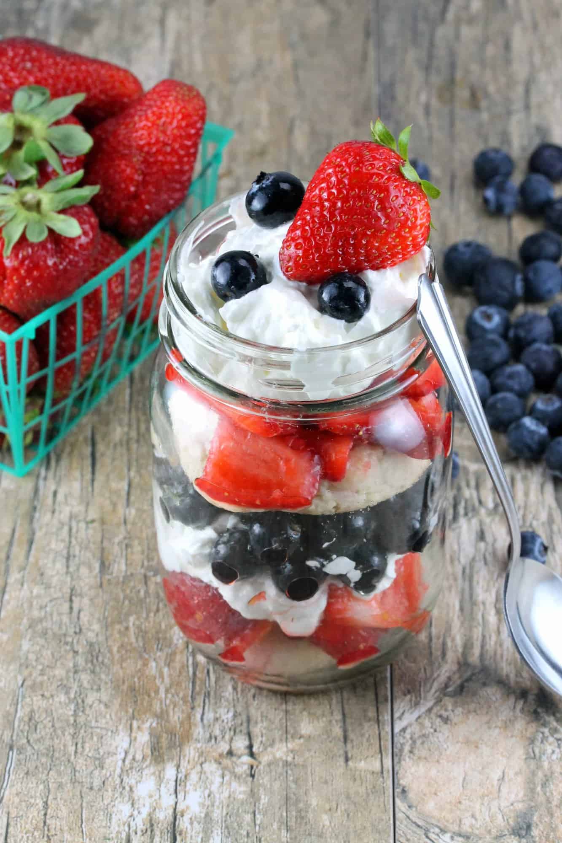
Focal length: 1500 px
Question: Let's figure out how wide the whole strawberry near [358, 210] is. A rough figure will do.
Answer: 32 mm

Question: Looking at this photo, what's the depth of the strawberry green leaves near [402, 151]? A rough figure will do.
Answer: 395 mm

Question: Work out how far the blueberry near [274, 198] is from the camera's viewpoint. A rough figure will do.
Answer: 399 mm

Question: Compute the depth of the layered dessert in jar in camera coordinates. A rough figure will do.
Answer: 394 mm

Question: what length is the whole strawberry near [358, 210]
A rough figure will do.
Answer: 49 mm

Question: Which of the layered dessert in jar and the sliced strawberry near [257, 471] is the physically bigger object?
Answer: the layered dessert in jar

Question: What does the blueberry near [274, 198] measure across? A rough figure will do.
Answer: 14 mm

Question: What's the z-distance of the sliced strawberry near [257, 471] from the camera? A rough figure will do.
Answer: 392 mm

